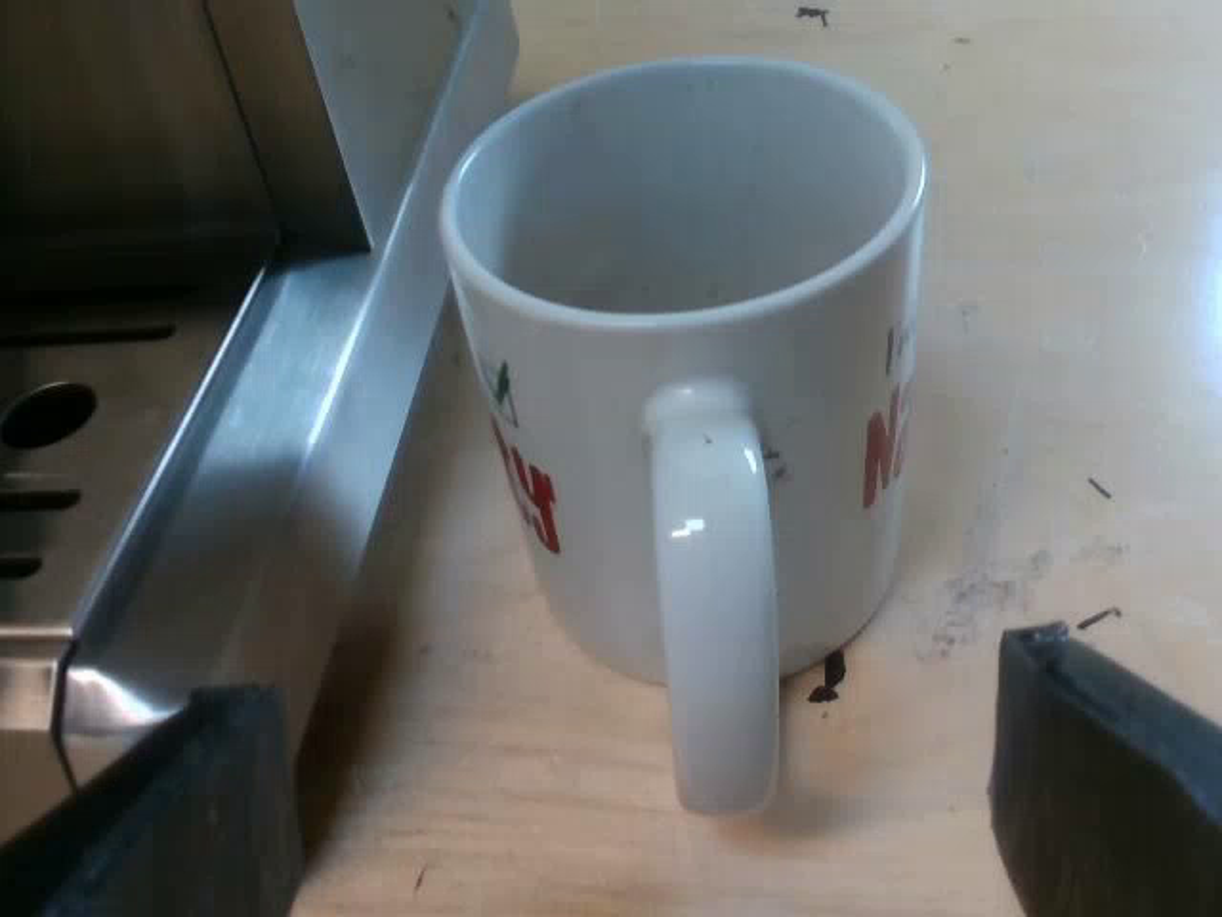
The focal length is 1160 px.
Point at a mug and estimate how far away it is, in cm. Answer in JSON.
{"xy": [802, 411], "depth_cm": 18.6}
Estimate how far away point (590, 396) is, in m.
0.183
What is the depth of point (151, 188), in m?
0.264
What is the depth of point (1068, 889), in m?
0.095
